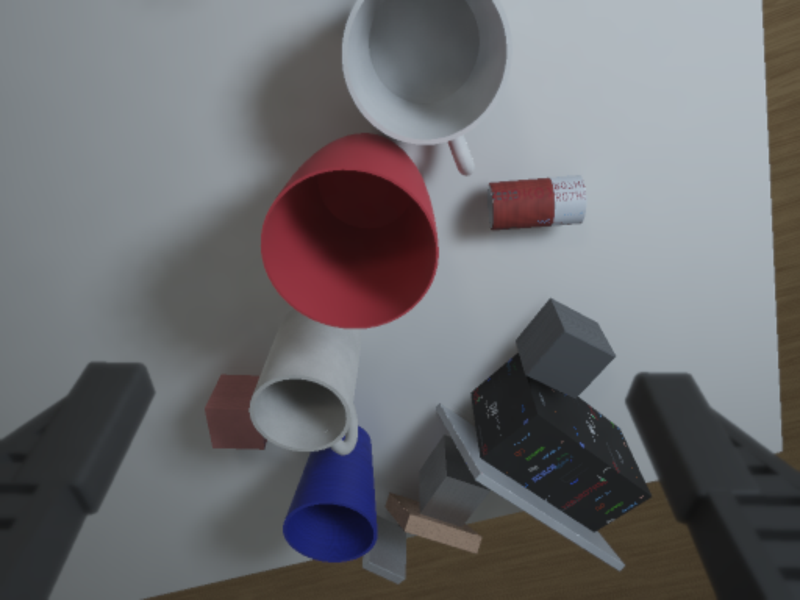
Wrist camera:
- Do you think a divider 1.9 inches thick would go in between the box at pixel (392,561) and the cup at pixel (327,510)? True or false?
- true
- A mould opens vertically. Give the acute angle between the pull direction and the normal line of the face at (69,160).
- 0°
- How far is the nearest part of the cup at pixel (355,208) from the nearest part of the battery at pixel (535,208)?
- 1.8 inches
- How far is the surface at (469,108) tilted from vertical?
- 4°
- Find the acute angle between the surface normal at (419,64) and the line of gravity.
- 0°
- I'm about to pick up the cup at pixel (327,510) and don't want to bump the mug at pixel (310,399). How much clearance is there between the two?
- 0.9 inches
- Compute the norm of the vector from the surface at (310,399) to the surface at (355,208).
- 6.2 inches
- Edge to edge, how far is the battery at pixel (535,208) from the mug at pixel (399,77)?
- 1.1 inches
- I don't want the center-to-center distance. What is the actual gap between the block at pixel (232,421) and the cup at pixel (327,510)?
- 1.5 inches
